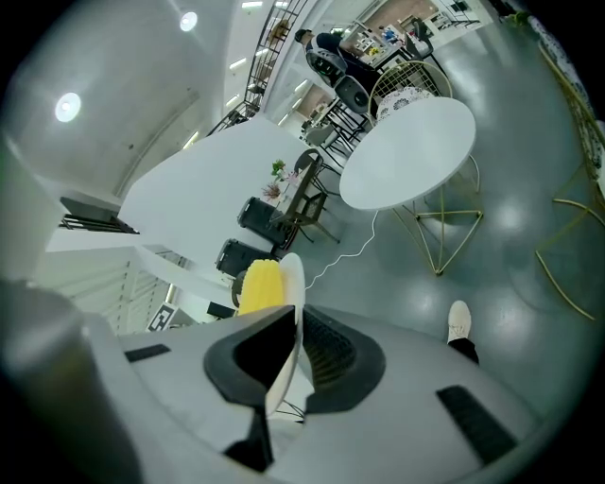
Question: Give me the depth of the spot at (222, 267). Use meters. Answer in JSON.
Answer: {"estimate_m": 2.17}

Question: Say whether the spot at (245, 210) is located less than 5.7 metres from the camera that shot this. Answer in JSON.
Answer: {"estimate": true}

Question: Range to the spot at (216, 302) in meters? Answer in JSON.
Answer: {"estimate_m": 1.94}

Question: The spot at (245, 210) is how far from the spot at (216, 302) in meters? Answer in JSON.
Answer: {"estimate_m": 1.57}

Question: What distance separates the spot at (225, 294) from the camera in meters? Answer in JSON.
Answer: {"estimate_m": 2.12}

